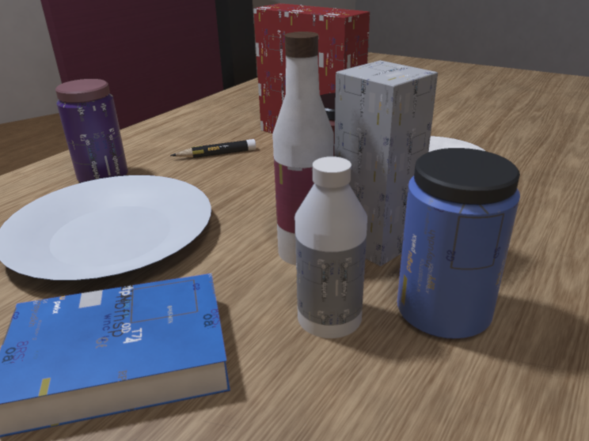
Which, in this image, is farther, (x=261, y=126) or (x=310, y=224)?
(x=261, y=126)

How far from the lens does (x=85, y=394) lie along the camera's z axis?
0.372 metres

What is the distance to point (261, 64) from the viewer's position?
84.8cm

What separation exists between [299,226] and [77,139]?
42.0 centimetres

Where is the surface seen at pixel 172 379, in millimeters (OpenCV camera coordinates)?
(-91, 120, 385)

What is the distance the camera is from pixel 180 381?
38.7cm

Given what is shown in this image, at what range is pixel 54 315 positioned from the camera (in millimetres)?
436

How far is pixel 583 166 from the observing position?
0.751 metres

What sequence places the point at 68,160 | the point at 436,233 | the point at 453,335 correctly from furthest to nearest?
the point at 68,160 → the point at 453,335 → the point at 436,233

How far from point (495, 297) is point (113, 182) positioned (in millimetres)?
501

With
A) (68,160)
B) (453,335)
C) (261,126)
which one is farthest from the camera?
(261,126)

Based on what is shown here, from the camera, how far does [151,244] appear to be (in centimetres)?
58.5

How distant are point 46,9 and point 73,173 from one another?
1.244m

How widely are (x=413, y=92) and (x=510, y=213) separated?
0.489ft

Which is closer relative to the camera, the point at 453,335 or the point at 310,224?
the point at 310,224

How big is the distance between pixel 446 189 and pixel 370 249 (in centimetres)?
17.8

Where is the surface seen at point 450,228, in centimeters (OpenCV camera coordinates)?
(11.9, 0.6, 38.8)

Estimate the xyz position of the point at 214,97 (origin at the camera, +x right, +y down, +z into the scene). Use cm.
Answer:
(-17.1, -26.2, 109.5)

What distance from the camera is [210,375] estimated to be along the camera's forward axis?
0.391 m

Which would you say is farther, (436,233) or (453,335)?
(453,335)

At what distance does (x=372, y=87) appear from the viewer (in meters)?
0.465

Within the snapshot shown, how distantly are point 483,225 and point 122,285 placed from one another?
354 millimetres

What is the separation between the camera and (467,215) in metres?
0.379
